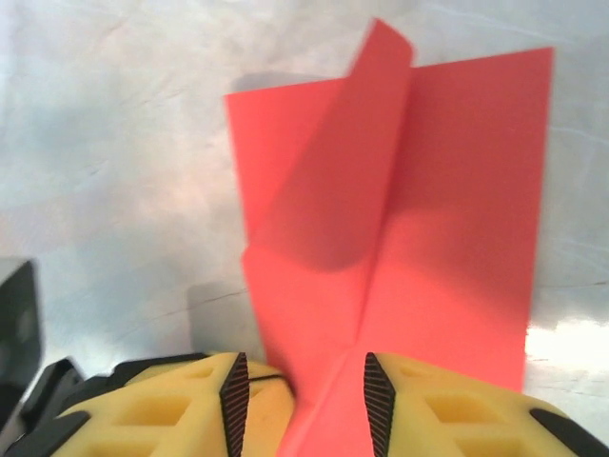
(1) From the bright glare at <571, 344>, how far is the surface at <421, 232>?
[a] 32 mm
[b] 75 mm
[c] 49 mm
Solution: c
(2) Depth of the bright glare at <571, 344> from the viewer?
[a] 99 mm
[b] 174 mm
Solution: a
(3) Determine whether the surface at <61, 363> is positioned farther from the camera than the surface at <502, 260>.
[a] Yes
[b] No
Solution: a
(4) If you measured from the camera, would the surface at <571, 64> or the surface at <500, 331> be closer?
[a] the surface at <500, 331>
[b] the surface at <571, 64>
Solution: b
